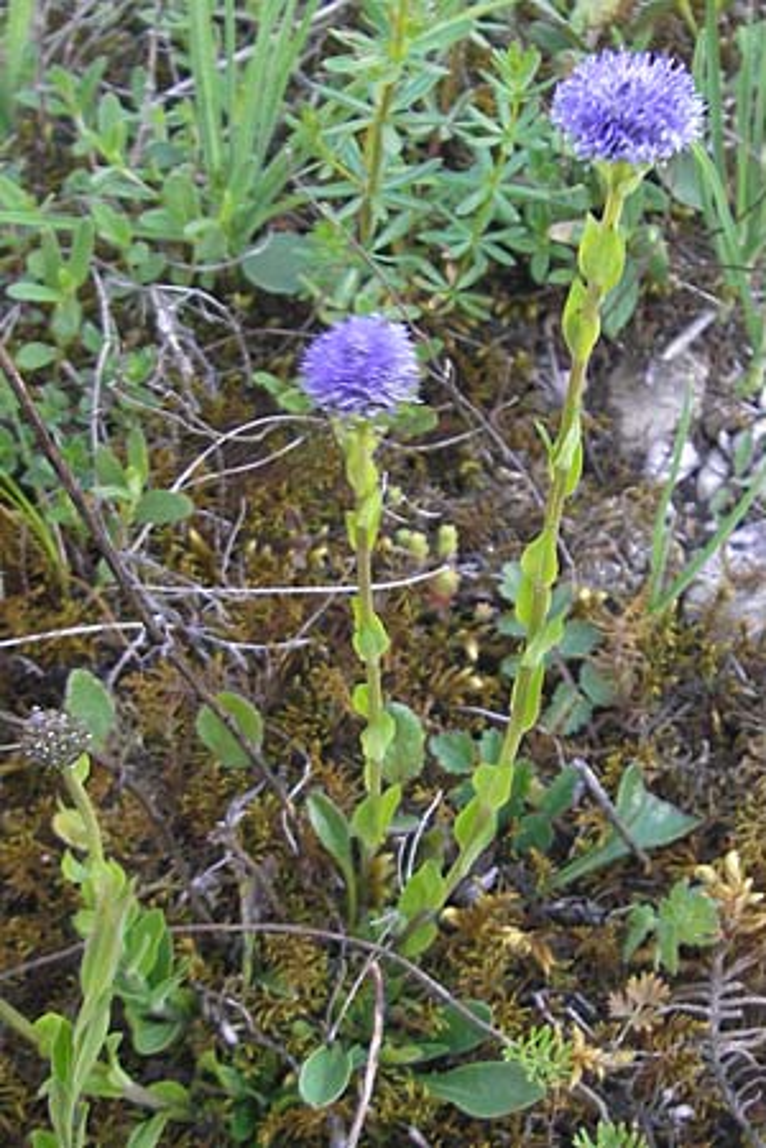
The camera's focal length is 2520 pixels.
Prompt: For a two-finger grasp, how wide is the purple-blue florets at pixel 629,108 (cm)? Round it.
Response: 2 centimeters

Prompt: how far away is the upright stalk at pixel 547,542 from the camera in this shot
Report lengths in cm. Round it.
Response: 32 centimeters

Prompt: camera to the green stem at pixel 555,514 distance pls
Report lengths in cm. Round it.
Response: 31 centimeters

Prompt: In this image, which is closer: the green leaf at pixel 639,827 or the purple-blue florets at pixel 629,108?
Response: The purple-blue florets

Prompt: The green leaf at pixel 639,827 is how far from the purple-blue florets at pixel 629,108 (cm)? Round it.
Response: 12 centimeters

